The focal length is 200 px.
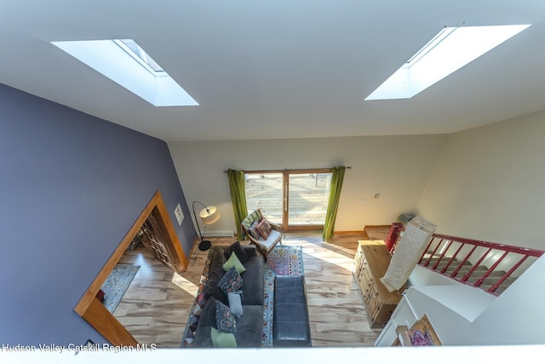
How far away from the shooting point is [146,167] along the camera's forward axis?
9.32ft

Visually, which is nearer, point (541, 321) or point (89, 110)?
point (541, 321)

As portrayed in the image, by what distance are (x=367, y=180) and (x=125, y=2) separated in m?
4.10

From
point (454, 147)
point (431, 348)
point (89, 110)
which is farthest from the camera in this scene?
point (454, 147)

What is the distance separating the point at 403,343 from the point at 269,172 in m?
2.96

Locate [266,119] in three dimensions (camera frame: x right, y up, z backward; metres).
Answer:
(-0.06, 0.63, -2.07)

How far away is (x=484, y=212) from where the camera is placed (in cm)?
272

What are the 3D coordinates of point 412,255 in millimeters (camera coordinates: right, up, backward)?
(1681, -879, -2441)

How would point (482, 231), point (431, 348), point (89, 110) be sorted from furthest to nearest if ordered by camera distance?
point (482, 231)
point (89, 110)
point (431, 348)

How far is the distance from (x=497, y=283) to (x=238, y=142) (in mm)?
3430

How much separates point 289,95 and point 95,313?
8.85 feet

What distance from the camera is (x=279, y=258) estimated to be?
4078 millimetres

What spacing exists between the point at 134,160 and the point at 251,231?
219 centimetres

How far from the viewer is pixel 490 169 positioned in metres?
2.66

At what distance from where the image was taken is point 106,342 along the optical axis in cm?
213

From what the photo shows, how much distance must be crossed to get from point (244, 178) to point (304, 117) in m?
2.26

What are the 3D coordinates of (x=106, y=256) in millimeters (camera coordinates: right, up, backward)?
(-1710, -765, -2100)

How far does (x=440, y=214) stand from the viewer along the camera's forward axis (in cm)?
362

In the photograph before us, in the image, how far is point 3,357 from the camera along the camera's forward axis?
0.38 m

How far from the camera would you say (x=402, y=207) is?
4.33 meters

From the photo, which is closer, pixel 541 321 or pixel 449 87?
pixel 541 321

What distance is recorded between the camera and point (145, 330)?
2.98m

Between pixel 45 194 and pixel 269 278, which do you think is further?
pixel 269 278
